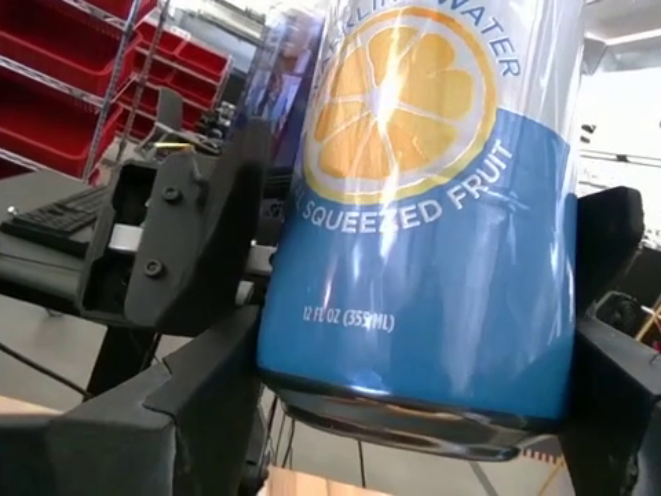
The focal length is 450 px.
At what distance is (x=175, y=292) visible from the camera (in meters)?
0.139

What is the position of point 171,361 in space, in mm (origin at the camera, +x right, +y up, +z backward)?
(-27, -19, -75)

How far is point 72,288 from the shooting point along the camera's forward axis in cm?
69.7

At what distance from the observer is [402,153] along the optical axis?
3.26 inches

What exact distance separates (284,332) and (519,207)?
4.9cm

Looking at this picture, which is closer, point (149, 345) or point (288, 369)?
point (288, 369)

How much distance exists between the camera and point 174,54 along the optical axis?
3558 millimetres

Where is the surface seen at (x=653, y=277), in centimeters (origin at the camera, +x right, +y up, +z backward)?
(277.8, -25.5, -376.1)

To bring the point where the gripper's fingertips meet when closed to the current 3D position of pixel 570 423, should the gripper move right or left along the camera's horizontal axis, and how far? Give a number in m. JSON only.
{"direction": "right", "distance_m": 0.030}

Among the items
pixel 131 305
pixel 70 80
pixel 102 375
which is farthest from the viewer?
pixel 70 80

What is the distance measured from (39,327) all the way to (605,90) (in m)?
4.890

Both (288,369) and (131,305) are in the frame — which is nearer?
(288,369)

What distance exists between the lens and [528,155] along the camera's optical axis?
8.3cm

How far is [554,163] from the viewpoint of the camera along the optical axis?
0.281 ft

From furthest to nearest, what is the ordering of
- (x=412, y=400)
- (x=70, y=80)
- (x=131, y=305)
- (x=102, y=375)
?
1. (x=70, y=80)
2. (x=102, y=375)
3. (x=131, y=305)
4. (x=412, y=400)

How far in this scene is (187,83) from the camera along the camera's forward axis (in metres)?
3.646

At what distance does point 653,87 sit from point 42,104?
459.3 centimetres

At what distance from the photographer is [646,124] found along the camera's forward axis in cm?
391.1

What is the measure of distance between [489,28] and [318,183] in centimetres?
4.5

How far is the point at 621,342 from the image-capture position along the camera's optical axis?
0.265ft

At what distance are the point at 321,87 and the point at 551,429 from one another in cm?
8.1

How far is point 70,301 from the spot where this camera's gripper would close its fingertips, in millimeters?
718

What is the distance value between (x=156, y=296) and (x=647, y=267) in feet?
15.251

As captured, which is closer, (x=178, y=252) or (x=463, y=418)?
(x=463, y=418)

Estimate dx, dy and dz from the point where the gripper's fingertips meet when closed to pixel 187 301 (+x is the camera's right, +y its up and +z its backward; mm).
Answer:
(-56, 3, -27)

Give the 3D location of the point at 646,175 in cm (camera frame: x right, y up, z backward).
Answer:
(282.8, 64.7, -391.7)

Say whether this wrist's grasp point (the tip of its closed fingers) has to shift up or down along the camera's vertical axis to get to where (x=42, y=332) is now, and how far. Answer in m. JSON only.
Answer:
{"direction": "down", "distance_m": 0.342}
